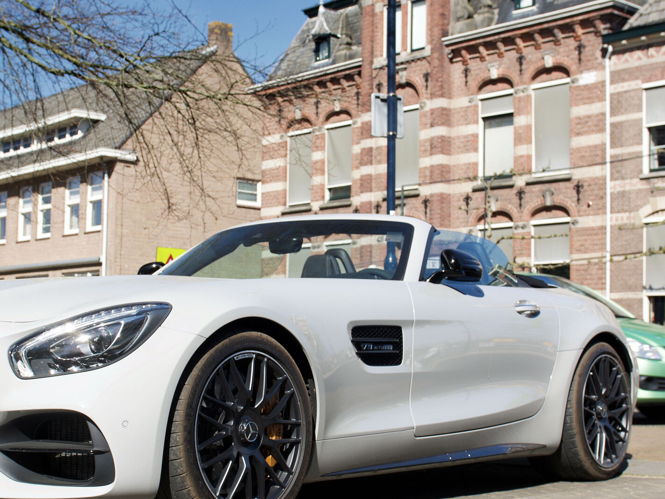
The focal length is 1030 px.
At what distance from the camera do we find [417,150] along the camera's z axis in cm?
2977

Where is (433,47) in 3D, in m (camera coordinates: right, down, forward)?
(2.85, -5.71, 29.43)

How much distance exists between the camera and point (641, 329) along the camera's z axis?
11.7 meters

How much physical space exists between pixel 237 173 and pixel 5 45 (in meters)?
25.4

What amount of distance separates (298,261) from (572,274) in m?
21.9

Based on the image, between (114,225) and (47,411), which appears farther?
(114,225)

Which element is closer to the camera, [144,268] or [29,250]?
[144,268]

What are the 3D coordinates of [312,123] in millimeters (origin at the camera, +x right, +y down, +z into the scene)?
(-638, -4044, 33170)

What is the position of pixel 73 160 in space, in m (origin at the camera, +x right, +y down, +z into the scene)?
(-2.32, -0.79, 9.17)

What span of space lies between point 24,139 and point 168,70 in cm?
167

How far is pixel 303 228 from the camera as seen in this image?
5.56 m

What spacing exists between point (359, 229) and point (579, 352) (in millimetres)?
1596

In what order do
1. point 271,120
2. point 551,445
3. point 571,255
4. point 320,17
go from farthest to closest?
point 320,17 > point 571,255 > point 271,120 > point 551,445

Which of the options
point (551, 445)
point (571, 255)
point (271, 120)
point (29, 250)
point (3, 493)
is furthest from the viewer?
point (29, 250)

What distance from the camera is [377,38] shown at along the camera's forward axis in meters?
31.0

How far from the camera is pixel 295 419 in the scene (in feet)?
14.4

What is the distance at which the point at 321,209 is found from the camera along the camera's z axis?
104 ft

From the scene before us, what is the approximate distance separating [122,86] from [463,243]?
11.3ft

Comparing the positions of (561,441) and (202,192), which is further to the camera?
(202,192)

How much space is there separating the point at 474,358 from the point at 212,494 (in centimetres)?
177

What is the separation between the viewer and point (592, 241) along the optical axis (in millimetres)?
26073

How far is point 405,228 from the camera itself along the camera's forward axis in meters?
5.55

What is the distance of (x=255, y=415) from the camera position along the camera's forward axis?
425 centimetres
